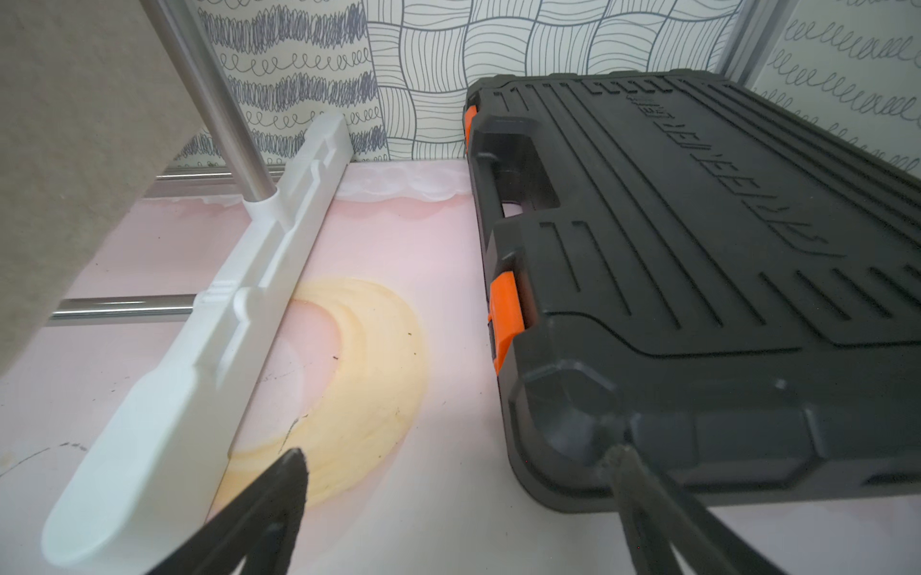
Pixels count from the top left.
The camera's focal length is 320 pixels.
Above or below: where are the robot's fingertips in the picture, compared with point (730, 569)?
Above
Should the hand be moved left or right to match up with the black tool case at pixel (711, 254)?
Right
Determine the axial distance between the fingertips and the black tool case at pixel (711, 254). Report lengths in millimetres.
~91mm
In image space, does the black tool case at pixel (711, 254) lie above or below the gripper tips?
Above
